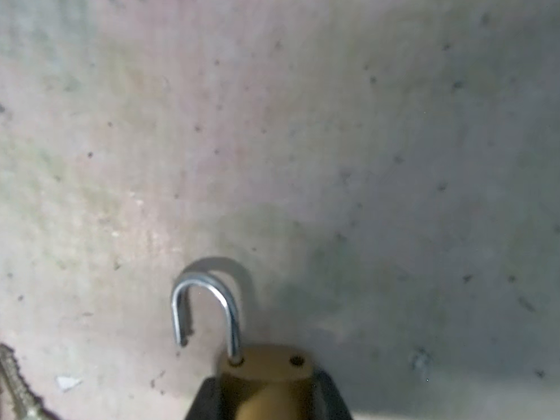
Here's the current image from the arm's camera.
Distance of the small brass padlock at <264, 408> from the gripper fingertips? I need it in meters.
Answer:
0.009
